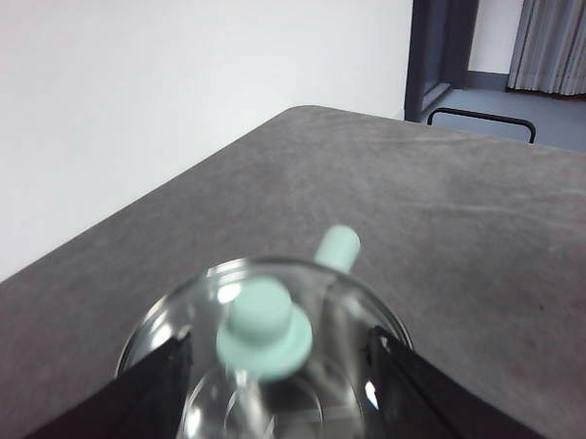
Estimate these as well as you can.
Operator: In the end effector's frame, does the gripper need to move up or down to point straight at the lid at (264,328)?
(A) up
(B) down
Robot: B
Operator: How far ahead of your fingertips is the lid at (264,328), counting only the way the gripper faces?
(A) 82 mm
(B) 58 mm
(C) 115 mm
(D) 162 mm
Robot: A
